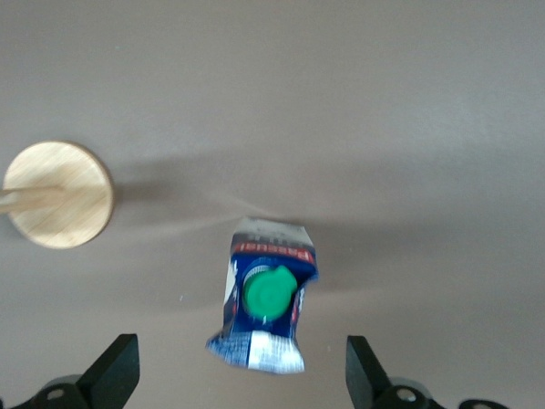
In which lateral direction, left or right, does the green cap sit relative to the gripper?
Right.
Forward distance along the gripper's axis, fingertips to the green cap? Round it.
6 cm.
